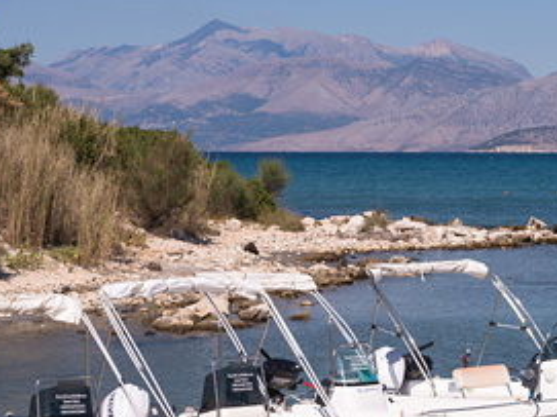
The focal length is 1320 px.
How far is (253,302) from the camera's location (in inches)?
1260

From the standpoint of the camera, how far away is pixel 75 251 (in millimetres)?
33452

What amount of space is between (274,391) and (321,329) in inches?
547

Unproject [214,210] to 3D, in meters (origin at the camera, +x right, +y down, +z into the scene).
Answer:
(-2.29, 0.10, 48.56)

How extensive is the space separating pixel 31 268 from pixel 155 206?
9703 millimetres

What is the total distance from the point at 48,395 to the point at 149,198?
2757cm

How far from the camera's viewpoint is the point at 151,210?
136 ft

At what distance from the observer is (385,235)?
52.6 m

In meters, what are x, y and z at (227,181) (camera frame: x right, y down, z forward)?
(-1.87, -0.96, 49.44)

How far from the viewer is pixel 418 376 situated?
56.0 feet

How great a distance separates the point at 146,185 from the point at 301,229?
38.5 ft

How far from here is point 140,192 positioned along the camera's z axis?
41.2m

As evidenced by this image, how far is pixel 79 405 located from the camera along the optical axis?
13.8 meters

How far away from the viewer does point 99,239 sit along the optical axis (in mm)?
34288

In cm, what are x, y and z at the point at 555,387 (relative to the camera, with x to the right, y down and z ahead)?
(345, 222, 1614)

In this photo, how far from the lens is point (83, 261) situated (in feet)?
109
